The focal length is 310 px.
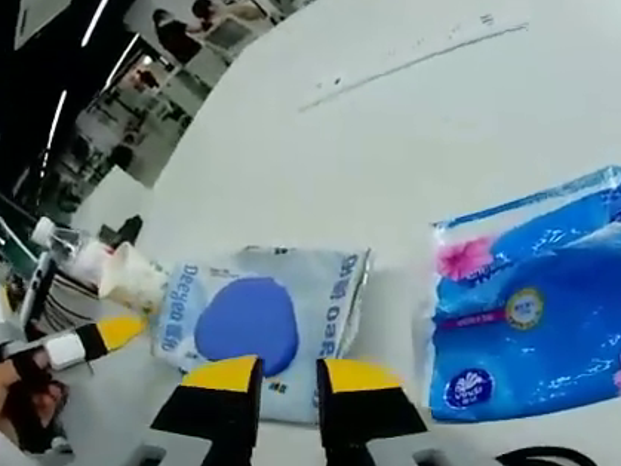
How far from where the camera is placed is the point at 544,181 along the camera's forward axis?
0.141m

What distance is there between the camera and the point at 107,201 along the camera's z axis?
1704 mm

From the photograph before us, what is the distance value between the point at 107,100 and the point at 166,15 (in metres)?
2.506

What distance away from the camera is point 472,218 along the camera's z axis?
0.162 m

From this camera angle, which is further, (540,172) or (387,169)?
(387,169)

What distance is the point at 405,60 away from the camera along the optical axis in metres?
0.285

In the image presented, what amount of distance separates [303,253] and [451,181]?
0.111 m

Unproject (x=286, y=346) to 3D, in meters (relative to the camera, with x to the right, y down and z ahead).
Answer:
(-0.014, 0.072, 0.190)

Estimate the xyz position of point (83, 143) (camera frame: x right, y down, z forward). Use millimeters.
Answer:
(-3843, -1473, 4133)

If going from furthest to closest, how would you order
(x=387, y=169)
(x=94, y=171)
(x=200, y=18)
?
(x=94, y=171) → (x=200, y=18) → (x=387, y=169)

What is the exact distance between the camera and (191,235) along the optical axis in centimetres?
38.4

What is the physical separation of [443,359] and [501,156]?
127 mm

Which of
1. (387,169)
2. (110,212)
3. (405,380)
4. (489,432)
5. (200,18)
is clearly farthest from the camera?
(200,18)

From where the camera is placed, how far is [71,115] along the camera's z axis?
12.671 feet

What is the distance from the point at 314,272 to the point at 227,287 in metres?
0.090

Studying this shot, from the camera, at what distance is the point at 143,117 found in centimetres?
437.4

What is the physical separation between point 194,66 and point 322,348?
3500mm

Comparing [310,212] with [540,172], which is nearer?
[540,172]

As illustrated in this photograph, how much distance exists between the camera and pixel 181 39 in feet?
8.460

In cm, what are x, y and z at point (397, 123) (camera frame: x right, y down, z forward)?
(7.5, -9.0, 24.6)

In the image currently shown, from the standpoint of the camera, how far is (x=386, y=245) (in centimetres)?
19.6

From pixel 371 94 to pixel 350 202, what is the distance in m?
0.136

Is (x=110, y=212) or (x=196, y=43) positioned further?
(x=196, y=43)
